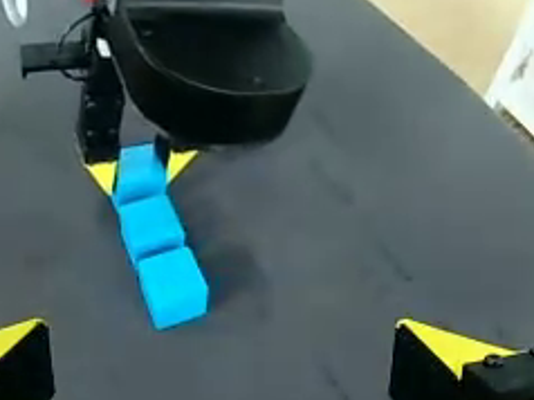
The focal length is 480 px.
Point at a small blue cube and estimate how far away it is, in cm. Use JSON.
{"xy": [171, 279], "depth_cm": 23.8}
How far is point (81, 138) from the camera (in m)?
0.25
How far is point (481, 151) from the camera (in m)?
0.37
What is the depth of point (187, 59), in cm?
15.5
